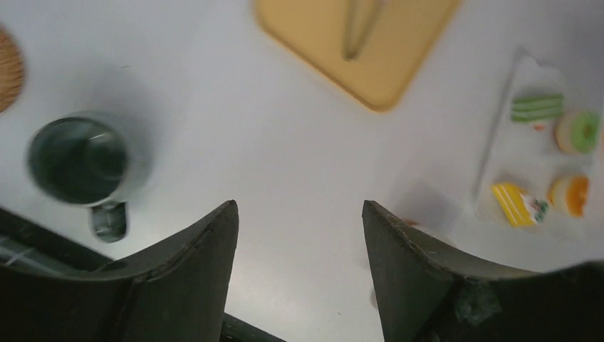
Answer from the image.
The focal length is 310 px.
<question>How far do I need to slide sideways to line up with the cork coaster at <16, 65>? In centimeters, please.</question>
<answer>It's 29.4 centimeters left.</answer>
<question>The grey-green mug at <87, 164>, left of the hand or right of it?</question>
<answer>Left, no doubt.</answer>
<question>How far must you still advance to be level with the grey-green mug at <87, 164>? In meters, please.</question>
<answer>Approx. 0.140 meters.</answer>
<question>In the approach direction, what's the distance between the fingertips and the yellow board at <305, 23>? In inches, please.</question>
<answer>About 11.9 inches, forward only.</answer>
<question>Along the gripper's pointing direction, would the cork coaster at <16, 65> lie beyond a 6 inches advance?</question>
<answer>Yes</answer>
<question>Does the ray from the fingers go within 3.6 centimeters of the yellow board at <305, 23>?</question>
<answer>No</answer>
